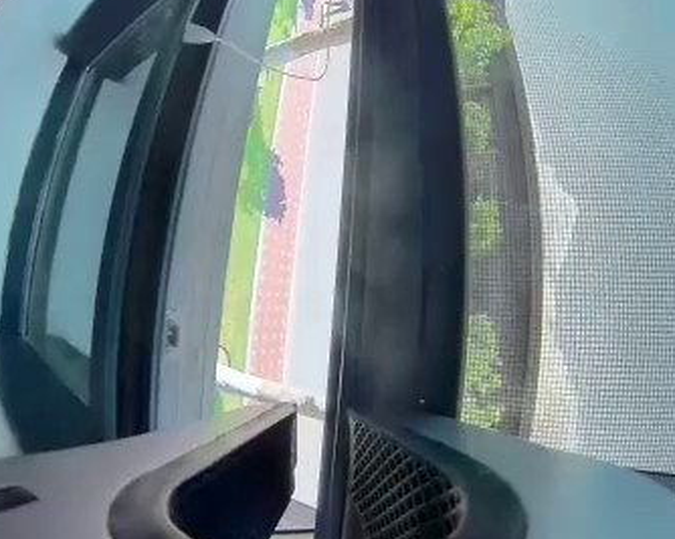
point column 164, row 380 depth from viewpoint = 8.0in
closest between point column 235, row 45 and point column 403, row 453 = point column 403, row 453
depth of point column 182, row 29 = 8.7in
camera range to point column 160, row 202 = 8.2in
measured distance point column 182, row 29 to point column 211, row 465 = 13.2in
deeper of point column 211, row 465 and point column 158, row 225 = point column 158, row 225
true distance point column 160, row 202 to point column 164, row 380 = 5.3in
